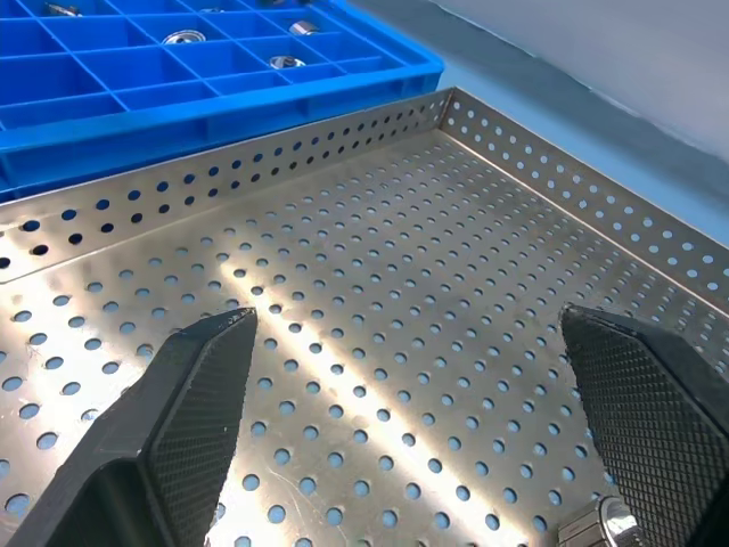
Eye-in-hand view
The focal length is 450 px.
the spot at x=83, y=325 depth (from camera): 8.1 inches
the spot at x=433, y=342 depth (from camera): 10.0 inches
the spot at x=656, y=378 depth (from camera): 2.8 inches
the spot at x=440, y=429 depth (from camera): 8.5 inches
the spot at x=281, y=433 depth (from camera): 7.6 inches
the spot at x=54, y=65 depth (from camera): 10.9 inches
